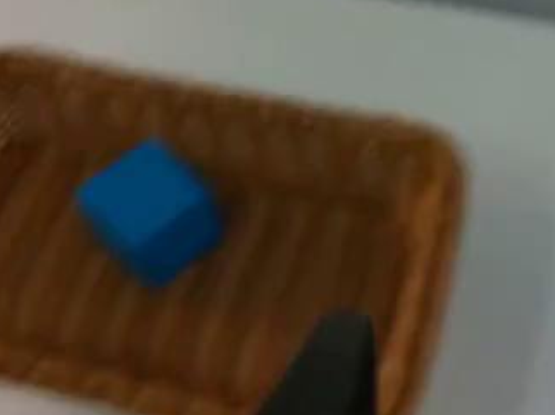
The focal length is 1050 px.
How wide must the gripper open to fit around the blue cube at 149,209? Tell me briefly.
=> For the blue cube at 149,209, the width is 2.4 in.
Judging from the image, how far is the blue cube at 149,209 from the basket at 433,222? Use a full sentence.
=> The real-world distance between the blue cube at 149,209 and the basket at 433,222 is approximately 5.8 in.
